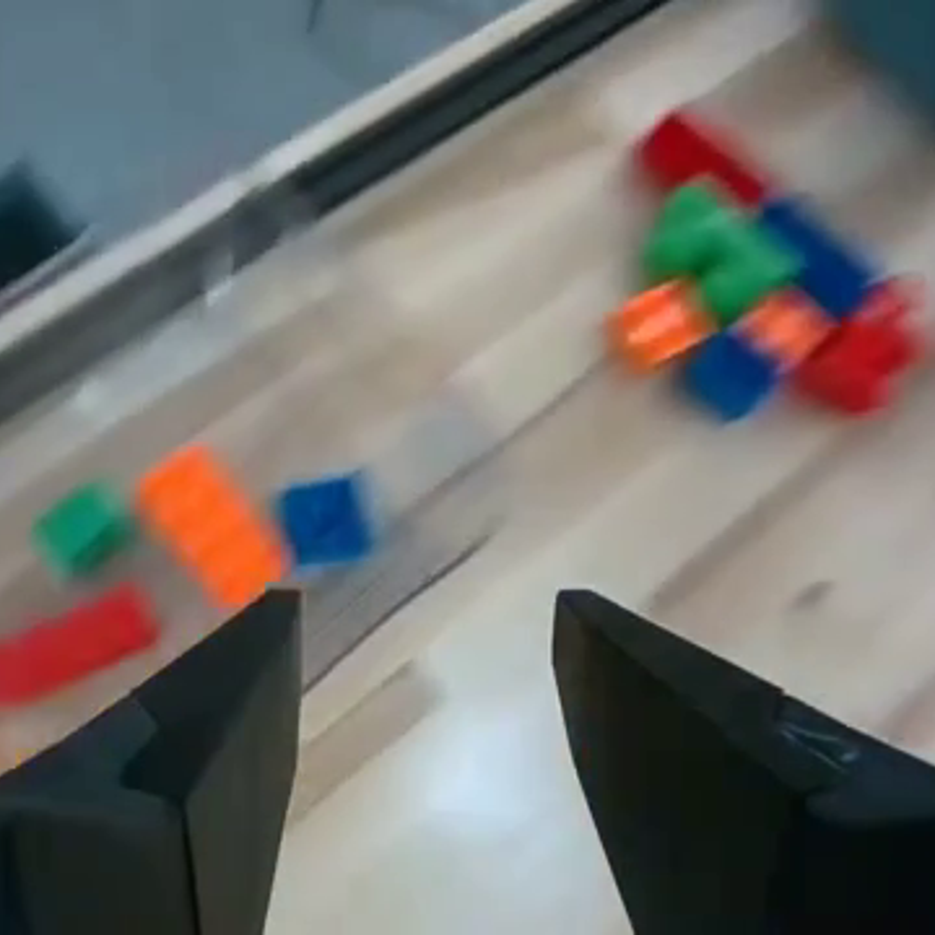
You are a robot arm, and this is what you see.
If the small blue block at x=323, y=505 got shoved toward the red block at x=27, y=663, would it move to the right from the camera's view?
no
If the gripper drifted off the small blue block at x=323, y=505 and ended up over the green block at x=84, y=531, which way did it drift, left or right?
left
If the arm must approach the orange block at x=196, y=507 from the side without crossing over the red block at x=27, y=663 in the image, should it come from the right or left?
right
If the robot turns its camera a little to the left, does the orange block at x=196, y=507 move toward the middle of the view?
yes
